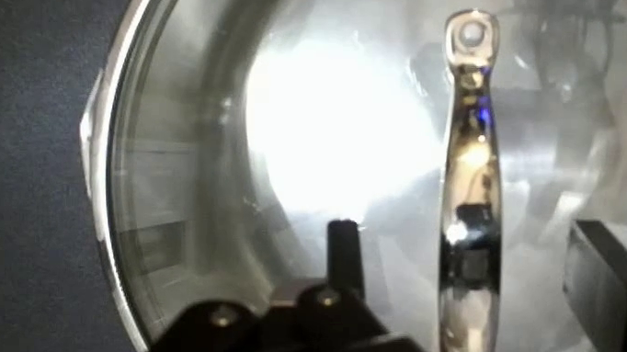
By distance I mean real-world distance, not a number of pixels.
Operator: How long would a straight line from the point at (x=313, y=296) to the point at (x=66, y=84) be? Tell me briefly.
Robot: Roughly 278 mm.
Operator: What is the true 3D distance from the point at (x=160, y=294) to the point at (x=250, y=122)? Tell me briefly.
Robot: Around 97 mm, point to point.
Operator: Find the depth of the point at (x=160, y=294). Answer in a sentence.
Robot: Its depth is about 248 mm.
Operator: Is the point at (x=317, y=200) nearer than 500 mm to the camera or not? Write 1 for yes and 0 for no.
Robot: 1
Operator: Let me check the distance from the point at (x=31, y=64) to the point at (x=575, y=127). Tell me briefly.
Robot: Estimated: 273 mm.
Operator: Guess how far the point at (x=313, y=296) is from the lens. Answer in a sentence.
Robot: It's 124 mm away.
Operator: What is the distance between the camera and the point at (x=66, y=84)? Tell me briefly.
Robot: 361 mm or so.
